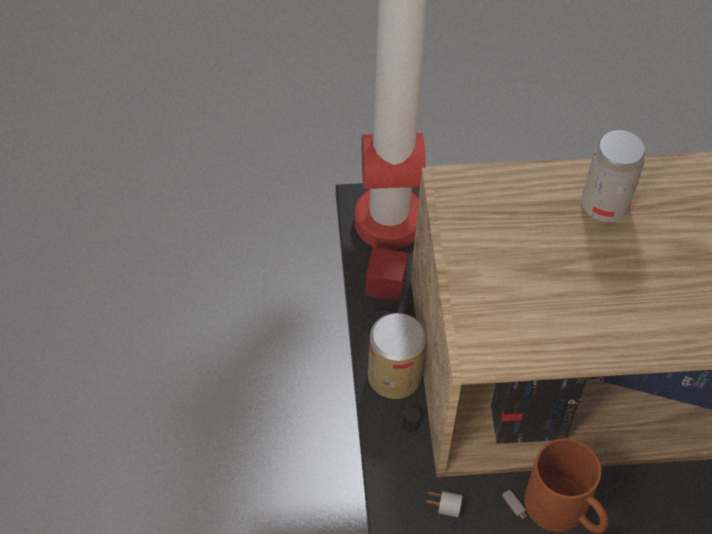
From the viewpoint of this photo, pixel (591, 426) is 1.69 m away.
The image puts the can at (396, 355) at a depth of 1.63 m.
Comparing pixel (194, 96) with the mug at (568, 478), the object at greater depth is pixel (194, 96).
Pixel (437, 218) sits 1.58 m from the camera.
The cube at (386, 274) appears at a camera distance of 1.78 m.
Depth comparison of the plug at (515, 503) and pixel (276, 486): the farther is pixel (276, 486).
The camera is separated from pixel (598, 393) by 1.72 m.
From where the picture was taken, pixel (441, 424) is about 1.57 m away.
